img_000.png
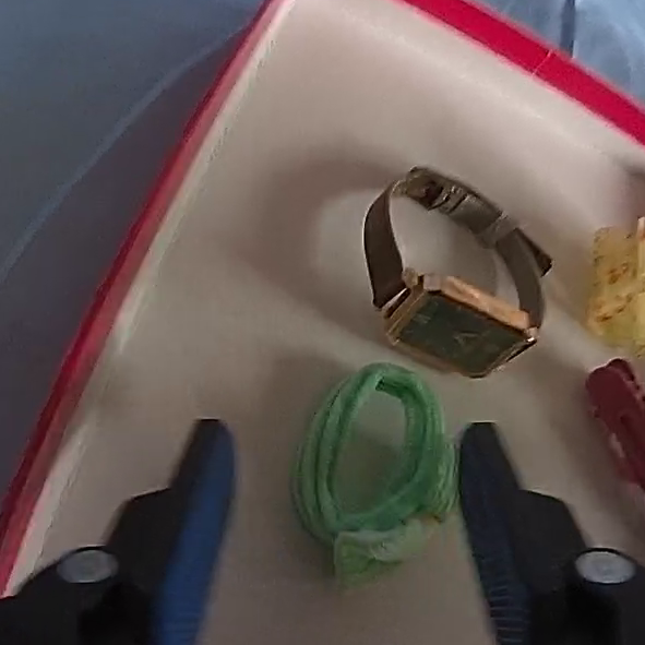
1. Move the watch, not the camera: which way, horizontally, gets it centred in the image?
left
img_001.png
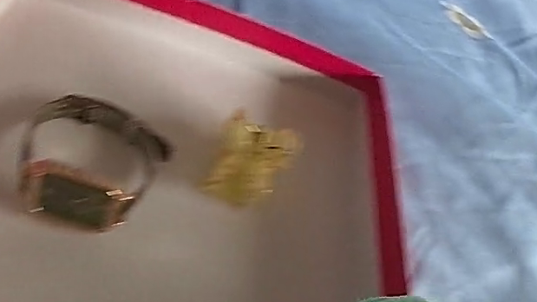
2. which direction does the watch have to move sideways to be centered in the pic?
right
